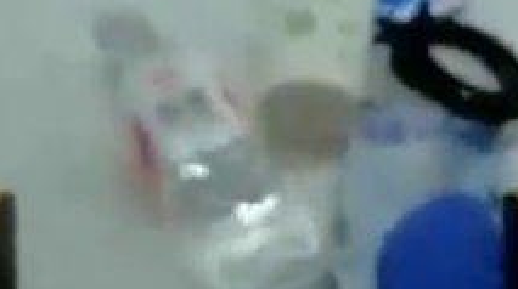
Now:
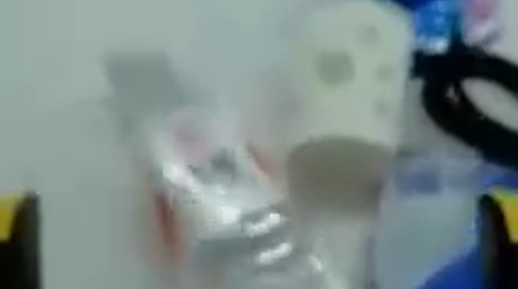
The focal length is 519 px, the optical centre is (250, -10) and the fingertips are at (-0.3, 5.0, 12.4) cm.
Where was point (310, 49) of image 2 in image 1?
[276, 7]
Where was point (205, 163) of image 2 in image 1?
[180, 102]
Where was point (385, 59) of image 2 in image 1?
[347, 15]
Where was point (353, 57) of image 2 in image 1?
[316, 12]
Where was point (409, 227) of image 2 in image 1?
[377, 173]
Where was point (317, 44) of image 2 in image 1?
[282, 2]
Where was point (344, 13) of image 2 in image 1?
out of view
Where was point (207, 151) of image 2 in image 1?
[181, 89]
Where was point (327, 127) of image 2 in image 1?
[291, 73]
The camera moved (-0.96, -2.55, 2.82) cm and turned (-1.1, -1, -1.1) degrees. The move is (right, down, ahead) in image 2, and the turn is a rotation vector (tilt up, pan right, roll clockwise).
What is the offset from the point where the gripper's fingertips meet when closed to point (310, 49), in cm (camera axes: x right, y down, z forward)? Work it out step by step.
Same point in image 1: (276, 7)
Lens distortion: small
With the camera's turn undone = (276, 7) rotated by (1.1, 1, 1.1) degrees = (285, -2)
Shift in y = -2 - 49 = -51 px
Pixels from centre = -2 - (-10) = 8 px
Depth = (focal length * move down - pixels from centre * move ahead) / shift = (519 * (-2.55) - 8 * 2.82) / (-51) = (-1323.45 - 22.56) / (-51) = -1346.01 / (-51) = 26.4 cm
Right of the camera = (x - centre x) * depth / focal length = (310 - 250) * 26.4 / 519 = 3.1 cm
Down from the camera = (y - centre y) * depth / focal length = (49 - (-10)) * 26.4 / 519 = 3.0 cm
From the fingertips = (right, down, depth) - fingertips = (3.1, 3.0, 26.4) - (-0.3, 5.0, 12.4) = (3.4, -2.0, 14.0) cm
Between the fingers? no
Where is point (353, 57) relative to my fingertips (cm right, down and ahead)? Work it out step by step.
Same point in image 1: (316, 12)
Lens distortion: small
With the camera's turn undone = (316, 12) rotated by (1.1, 1, 1.1) degrees = (325, 3)
Shift in y = 3 - 57 = -54 px
Pixels from centre = 3 - (-10) = 13 px
Depth = (focal length * move down - pixels from centre * move ahead) / shift = (519 * (-2.55) - 13 * 2.82) / (-54) = (-1323.45 - 36.66) / (-54) = -1360.11 / (-54) = 25.2 cm
Right of the camera = (x - centre x) * depth / focal length = (353 - 250) * 25.2 / 519 = 5.0 cm
Down from the camera = (y - centre y) * depth / focal length = (57 - (-10)) * 25.2 / 519 = 3.3 cm
From the fingertips = (right, down, depth) - fingertips = (5.0, 3.3, 25.2) - (-0.3, 5.0, 12.4) = (5.3, -1.7, 12.8) cm
Between the fingers? no
